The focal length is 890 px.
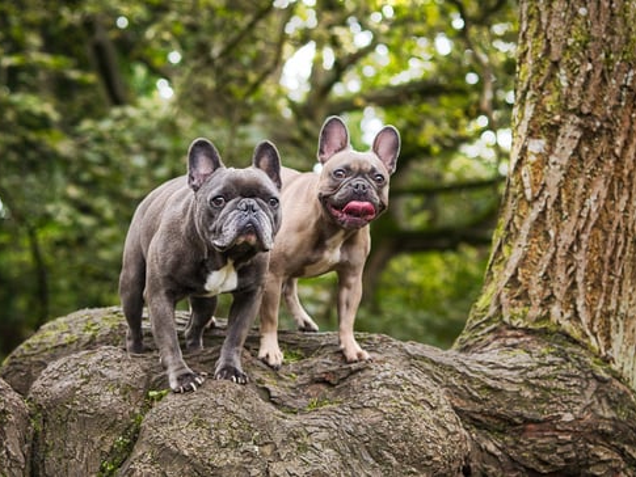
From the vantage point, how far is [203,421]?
4.79 metres

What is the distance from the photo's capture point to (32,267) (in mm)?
15146

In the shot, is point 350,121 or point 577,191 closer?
point 577,191

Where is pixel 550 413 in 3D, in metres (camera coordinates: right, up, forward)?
(1.50, -1.14, 5.88)

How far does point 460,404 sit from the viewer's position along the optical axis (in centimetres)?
577

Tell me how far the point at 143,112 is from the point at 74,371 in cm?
817

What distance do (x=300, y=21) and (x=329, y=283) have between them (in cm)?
437

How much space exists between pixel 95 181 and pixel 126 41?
151 inches

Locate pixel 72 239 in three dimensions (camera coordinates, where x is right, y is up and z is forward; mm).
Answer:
(-4070, -11, 14620)

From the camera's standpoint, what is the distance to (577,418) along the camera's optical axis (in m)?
5.90

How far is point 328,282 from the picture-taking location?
588 inches

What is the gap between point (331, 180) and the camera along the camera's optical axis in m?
5.48

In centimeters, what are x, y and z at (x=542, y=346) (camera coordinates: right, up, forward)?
(158, -76, 637)

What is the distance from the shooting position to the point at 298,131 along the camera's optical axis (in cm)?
1441

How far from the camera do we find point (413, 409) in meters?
5.23

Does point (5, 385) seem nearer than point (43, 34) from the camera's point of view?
Yes

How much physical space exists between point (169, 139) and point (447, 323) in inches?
254

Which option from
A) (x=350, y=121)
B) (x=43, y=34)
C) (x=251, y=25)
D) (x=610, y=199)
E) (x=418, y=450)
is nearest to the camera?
(x=418, y=450)

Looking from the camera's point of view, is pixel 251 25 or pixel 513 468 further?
pixel 251 25

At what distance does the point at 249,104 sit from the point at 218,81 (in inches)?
43.8

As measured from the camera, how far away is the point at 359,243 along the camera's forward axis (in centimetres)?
595

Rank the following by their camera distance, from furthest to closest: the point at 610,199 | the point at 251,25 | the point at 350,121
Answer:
1. the point at 350,121
2. the point at 251,25
3. the point at 610,199

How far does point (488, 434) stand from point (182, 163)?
7856 millimetres
